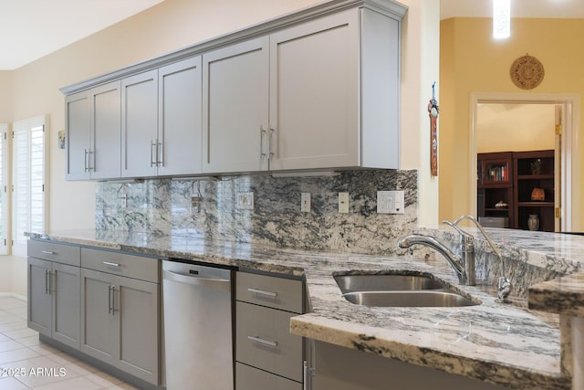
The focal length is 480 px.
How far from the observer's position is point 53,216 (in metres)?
5.19

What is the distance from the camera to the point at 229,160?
2811 millimetres

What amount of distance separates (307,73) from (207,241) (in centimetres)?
141

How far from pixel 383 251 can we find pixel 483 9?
2.54m

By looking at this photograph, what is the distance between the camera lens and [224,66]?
2850 millimetres

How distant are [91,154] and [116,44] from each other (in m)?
1.14

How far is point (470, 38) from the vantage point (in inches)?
163

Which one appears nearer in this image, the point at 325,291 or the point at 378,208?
the point at 325,291

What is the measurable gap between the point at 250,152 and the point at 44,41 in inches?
134

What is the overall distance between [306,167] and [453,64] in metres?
2.37

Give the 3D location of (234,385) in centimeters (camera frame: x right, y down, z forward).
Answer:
(-28, 91, 232)

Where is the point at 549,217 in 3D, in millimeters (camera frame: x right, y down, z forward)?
(3245, 287, 6094)

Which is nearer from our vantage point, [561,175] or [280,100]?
[280,100]

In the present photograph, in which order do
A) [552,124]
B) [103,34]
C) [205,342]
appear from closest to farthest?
1. [205,342]
2. [103,34]
3. [552,124]

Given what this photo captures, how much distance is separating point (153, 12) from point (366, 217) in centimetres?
263

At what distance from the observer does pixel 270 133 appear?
102 inches

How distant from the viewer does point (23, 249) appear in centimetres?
561

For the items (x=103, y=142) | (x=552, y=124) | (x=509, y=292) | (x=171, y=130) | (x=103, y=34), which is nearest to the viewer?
(x=509, y=292)

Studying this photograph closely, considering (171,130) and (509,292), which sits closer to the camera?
(509,292)

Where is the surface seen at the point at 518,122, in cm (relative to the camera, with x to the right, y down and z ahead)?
(318, -101, 678)

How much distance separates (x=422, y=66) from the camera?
2.40 meters

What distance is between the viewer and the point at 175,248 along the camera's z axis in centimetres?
276

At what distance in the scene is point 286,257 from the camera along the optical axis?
94.7 inches
